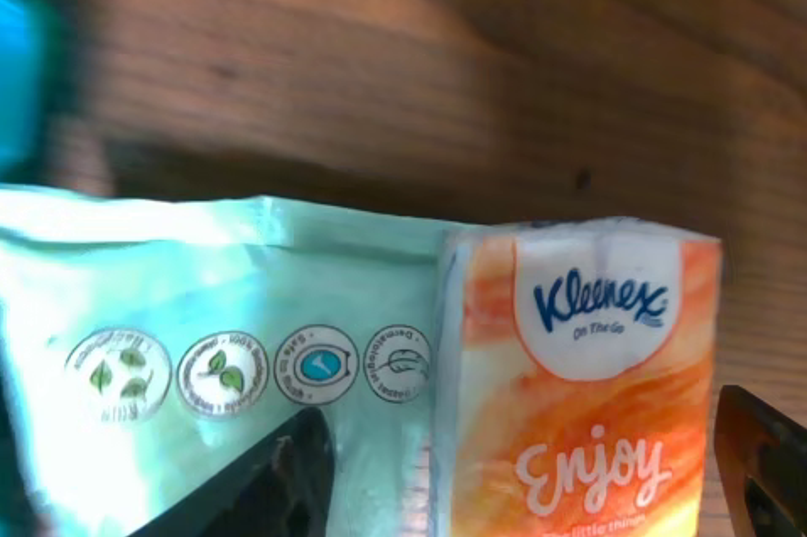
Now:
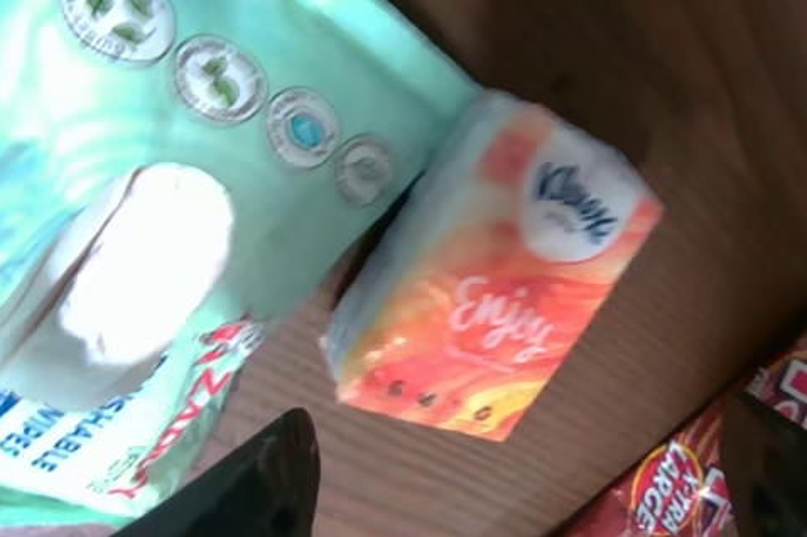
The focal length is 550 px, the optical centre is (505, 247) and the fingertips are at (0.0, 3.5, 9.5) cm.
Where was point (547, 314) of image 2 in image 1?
[647, 434]
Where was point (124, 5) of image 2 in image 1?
[120, 368]
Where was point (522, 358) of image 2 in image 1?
[645, 499]
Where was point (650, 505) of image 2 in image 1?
out of view
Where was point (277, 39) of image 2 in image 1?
[259, 295]
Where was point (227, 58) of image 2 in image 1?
[223, 349]
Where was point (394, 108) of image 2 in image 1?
[398, 285]
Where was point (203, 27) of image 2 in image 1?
[191, 338]
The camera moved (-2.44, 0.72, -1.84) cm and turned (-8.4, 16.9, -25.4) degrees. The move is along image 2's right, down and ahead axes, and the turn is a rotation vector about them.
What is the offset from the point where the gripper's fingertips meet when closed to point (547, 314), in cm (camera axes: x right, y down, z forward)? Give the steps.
Same point in image 1: (647, 434)
Lens distortion: small
Without the rotation = (647, 434) rotated by (8.4, -16.9, 25.4) degrees = (413, 354)
Parallax in x = 413 − 547 = -134 px
Pixels from centre = 413 − 505 = -92 px
Depth = (focal length × move right − pixels from centre × move ahead) / parallax = (550 × (-2.44) − (-92) × (-1.84)) / (-134) = (-1342 − 169.28) / (-134) = -1511.28 / (-134) = 11.3 cm
Right of the camera = (x − centre x) × depth / focal length = (547 − 505) × 11.3 / 550 = 0.9 cm
Down from the camera = (y − centre y) × depth / focal length = (314 − 247) × 11.3 / 550 = 1.4 cm
Offset = (right, down, depth) − fingertips = (0.9, 1.4, 11.3) − (0.0, 3.5, 9.5) = (0.9, -2.1, 1.8) cm
Between the fingers? no
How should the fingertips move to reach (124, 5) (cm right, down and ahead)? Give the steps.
Same point in image 1: (120, 368)
Lens distortion: small
Without the rotation = (120, 368) rotated by (8.4, -16.9, 25.4) degrees = (-195, 36)
Parallax in x = -195 − 124 = -319 px
Pixels from centre = -195 − 505 = -700 px
Depth = (focal length × move right − pixels from centre × move ahead) / parallax = (550 × (-2.44) − (-700) × (-1.84)) / (-319) = (-1342 − 1288) / (-319) = -2630 / (-319) = 8.2 cm
Right of the camera = (x − centre x) × depth / focal length = (124 − 505) × 8.2 / 550 = -5.7 cm
Down from the camera = (y − centre y) × depth / focal length = (5 − 247) × 8.2 / 550 = -3.6 cm
Offset = (right, down, depth) − fingertips = (-5.7, -3.6, 8.2) − (0.0, 3.5, 9.5) = (-5.7, -7.1, -1.3) cm
Between the fingers? no
